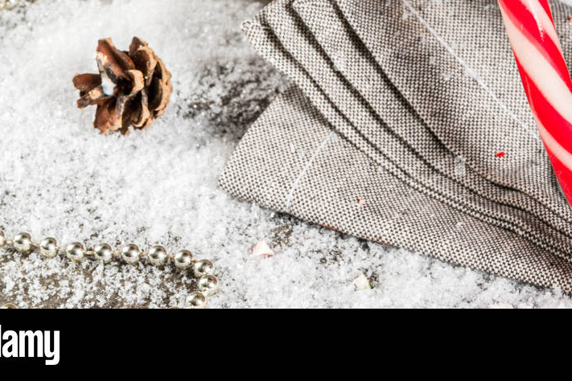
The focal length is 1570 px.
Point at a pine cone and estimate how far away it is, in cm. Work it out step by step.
Location: (125, 88)
Endpoints: (94, 116), (158, 57)
Apparent size = √((158 - 94)² + (116 - 57)²) = 87 px
Physical size ≈ 2.6 cm
Depth = focal length · physical size / apparent size = 1570 · 2.6 / 87 = 46.9 cm
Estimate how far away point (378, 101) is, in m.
0.464
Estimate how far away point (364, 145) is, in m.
0.458
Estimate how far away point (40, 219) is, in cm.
44.3
